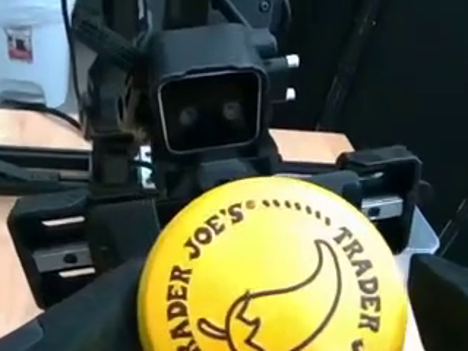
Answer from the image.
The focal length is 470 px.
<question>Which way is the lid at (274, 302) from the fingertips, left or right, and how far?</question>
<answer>0.3 centimetres left to line up with the lid at (274, 302).</answer>
